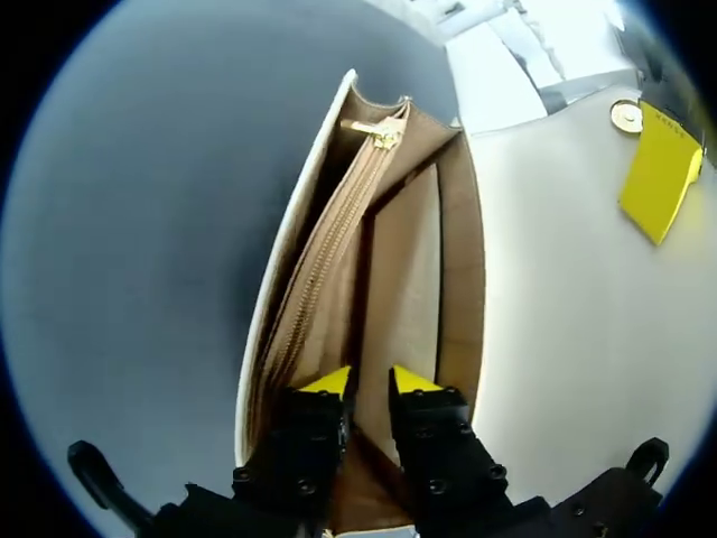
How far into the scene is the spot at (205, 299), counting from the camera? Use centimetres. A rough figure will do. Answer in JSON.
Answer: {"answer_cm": 13}
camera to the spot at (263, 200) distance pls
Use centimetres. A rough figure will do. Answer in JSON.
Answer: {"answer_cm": 16}
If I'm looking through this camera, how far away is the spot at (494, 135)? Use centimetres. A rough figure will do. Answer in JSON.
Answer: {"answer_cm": 33}
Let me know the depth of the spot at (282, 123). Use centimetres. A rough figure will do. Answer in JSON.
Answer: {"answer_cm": 16}
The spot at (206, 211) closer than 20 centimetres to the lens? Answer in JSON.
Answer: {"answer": true}
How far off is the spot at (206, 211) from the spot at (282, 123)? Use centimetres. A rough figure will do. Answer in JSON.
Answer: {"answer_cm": 10}
